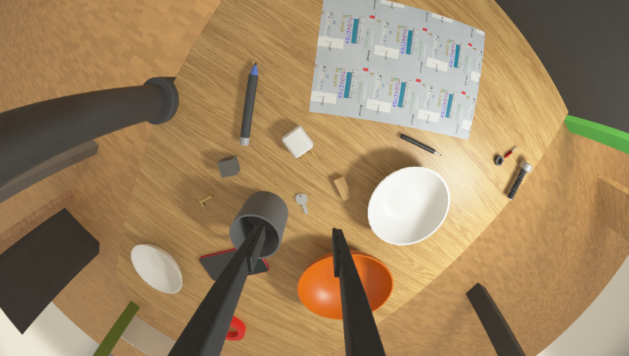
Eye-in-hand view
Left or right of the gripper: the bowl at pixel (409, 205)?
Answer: I'm going with right.
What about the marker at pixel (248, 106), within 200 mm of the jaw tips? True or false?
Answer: false
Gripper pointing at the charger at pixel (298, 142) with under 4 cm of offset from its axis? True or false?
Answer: true
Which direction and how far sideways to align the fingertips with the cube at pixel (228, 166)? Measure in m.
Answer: 0.141 m left or so.
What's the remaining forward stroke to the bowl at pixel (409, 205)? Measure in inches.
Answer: Approximately 11.1 in.
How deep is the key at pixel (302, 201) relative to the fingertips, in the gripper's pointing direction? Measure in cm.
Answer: Roughly 28.7 cm ahead of the tips.
